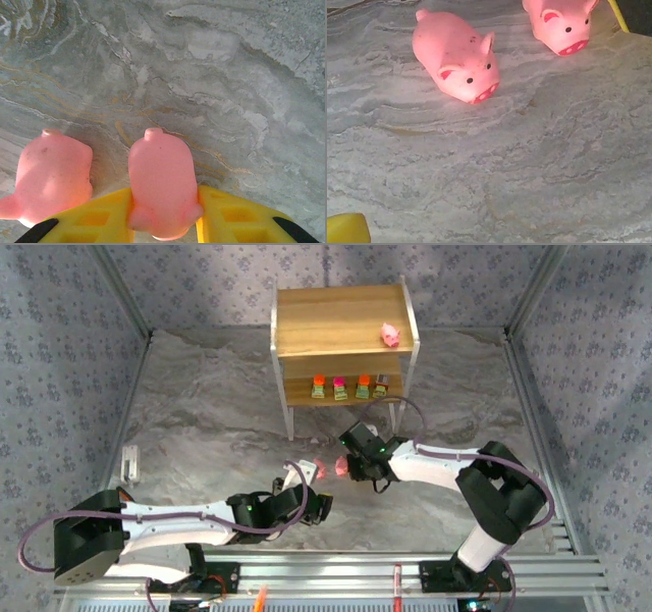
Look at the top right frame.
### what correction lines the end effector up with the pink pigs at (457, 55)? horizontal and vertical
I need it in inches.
Left: 0.9 inches, then up: 0.8 inches.

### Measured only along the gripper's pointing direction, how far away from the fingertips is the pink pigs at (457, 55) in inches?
3.2 inches.

